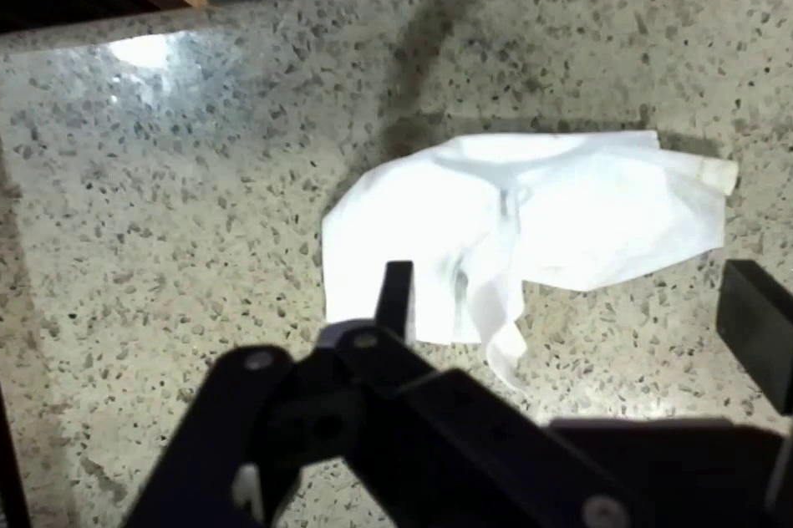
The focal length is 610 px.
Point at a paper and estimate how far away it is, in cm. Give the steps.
Pixel: (567, 211)
Edge pixels: (323, 264), (689, 257)
Size in pixels = sqrt((689 - 323)^2 + (264 - 257)^2) = 366 px
Real size ≈ 14.0 cm
Distance = focal length * real size / size in pixels = 610 * 14.0 / 366 = 23.3 cm
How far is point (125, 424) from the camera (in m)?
0.240
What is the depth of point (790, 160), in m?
0.237
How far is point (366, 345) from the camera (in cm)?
11.6
